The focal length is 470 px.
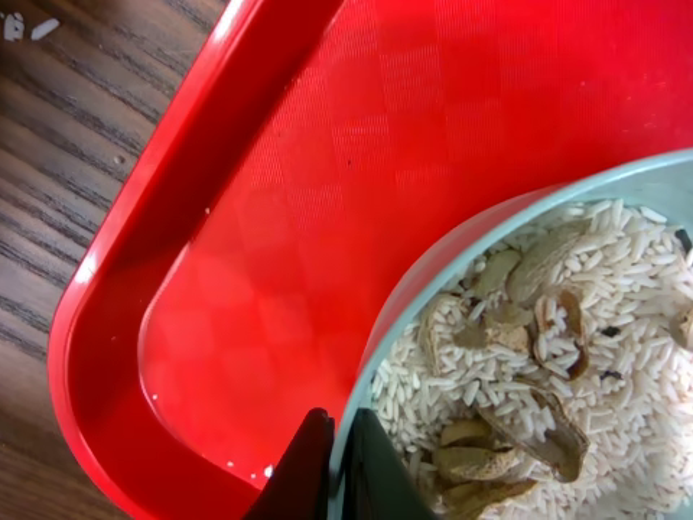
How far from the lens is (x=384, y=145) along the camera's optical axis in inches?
4.18

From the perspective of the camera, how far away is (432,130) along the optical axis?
10.6cm

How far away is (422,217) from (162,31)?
2.76 inches

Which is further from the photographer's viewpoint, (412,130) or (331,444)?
(412,130)

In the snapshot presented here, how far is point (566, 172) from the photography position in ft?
0.361

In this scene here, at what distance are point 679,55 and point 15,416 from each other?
0.186m

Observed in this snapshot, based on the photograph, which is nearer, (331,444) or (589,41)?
(331,444)

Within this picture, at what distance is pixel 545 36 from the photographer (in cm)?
10.1

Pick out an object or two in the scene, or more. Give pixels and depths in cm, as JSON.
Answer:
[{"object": "red tray", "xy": [358, 172], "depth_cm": 10.8}]

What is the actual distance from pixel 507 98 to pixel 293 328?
7.4 cm

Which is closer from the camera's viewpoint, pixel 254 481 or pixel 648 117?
pixel 648 117

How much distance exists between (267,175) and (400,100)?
3.4 cm

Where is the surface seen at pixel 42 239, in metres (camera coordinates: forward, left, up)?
(0.110, 0.073, 0.005)

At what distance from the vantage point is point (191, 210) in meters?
0.104

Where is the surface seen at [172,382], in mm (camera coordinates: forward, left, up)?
(122, 46, -32)

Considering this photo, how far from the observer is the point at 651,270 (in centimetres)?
10.1

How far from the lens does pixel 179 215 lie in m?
0.103

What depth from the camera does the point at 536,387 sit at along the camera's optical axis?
0.336 ft
